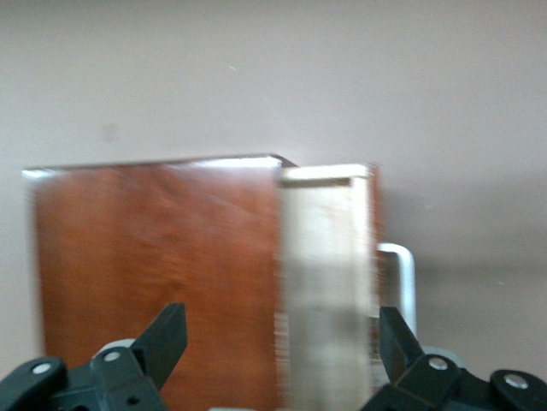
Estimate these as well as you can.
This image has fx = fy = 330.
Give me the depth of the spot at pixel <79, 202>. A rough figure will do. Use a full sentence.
The depth of the spot at pixel <79, 202> is 33 cm.
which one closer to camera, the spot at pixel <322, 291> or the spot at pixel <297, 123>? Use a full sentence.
Of the spot at pixel <297, 123> and the spot at pixel <322, 291>, the one nearer the lens is the spot at pixel <322, 291>.
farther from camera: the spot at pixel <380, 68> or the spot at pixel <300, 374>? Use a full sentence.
Between the spot at pixel <380, 68> and the spot at pixel <300, 374>, the greater distance from the camera belongs to the spot at pixel <380, 68>.
